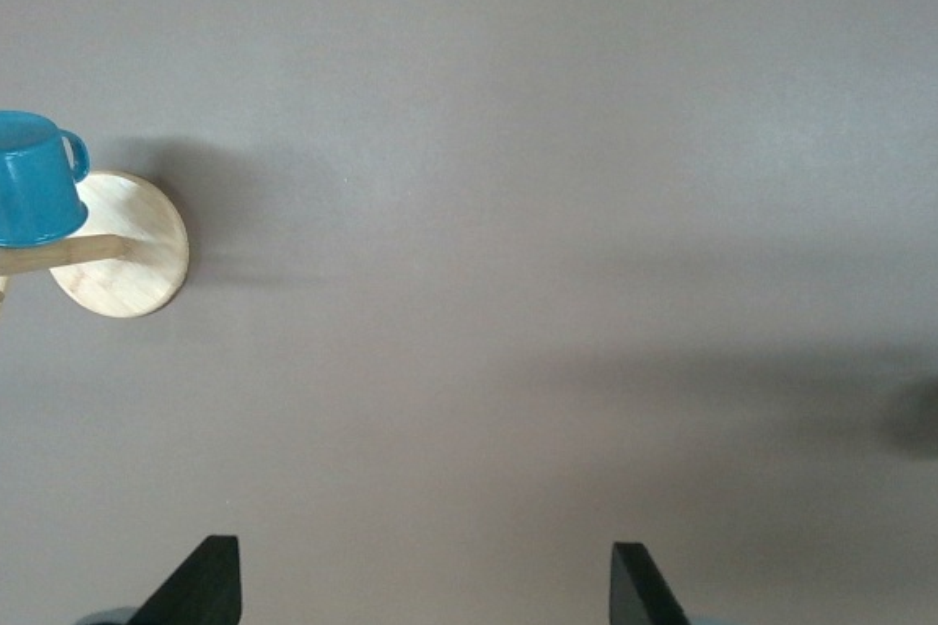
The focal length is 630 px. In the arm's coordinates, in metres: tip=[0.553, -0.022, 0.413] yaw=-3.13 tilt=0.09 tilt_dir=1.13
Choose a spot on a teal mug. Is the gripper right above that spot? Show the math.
Teal mug: at (7, 178)
Spot straight below the gripper: (473, 328)
Error right in the picture ≈ -0.300 m
Error up in the picture ≈ 0.129 m
Picture right, in the arm's axes = (cos(yaw), sin(yaw)) = (cos(-3.13), sin(-3.13)) = (-1.000, -0.012)
Picture up, in the arm's axes = (-sin(yaw), cos(yaw)) = (0.012, -1.000)
Move = error right × picture right + error up × picture up = -0.300 × (-1.000, -0.012) + 0.129 × (0.012, -1.000) = (0.302, -0.125) m
Target = tip + move = (0.553, -0.022) + (0.302, -0.125) = (0.855, -0.147) m
Length of the move = √(0.302² + (-0.125)²) = 0.327 m
Lined up (within 0.02 m)? 0.327 ≥ 0.02, so no
